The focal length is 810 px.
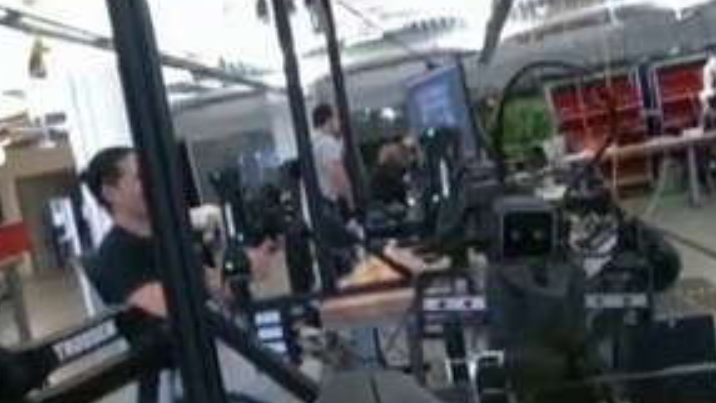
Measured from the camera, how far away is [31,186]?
505.8 centimetres

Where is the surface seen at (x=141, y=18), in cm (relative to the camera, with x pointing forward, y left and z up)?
(82.8, 22.0, 18.4)

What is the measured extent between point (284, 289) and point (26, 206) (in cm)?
309.6

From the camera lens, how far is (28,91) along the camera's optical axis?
5.168m

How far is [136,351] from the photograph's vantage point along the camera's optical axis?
3.358 feet

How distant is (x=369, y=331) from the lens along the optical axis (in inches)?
85.35

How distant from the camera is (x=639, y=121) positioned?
531.9 centimetres

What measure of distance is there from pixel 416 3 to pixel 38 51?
240.9cm

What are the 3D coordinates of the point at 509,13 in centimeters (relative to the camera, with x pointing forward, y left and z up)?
(510.7, -90.5, 112.5)

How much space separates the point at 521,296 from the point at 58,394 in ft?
1.938

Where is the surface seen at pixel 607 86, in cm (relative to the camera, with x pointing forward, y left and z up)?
(525.1, -153.9, 70.5)

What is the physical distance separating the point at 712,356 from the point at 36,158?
414.2 centimetres

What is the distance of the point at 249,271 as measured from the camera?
8.408 feet

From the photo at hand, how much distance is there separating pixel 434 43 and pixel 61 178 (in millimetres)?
2498

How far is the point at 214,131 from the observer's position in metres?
4.907

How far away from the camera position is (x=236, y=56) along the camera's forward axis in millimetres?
5030

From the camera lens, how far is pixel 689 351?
97.73 inches

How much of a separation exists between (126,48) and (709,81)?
16.912 ft
